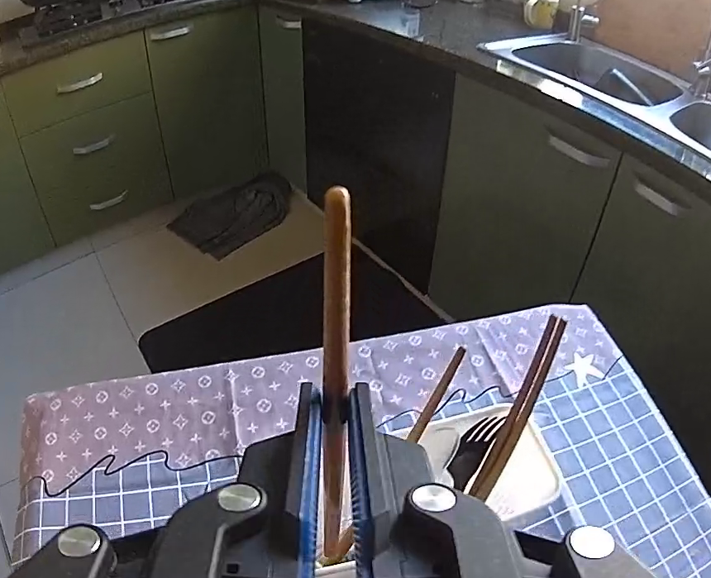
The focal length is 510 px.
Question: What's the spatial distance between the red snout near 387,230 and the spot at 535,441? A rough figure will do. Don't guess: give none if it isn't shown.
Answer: none

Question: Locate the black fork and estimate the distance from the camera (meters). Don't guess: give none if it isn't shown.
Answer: 481,446, 0.28 m

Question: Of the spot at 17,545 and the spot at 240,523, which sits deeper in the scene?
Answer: The spot at 17,545 is the more distant one.

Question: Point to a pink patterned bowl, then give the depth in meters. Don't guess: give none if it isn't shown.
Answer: none

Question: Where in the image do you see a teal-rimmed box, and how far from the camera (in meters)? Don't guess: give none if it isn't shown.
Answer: none

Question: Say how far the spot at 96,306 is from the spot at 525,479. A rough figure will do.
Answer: I get 1.56 m.

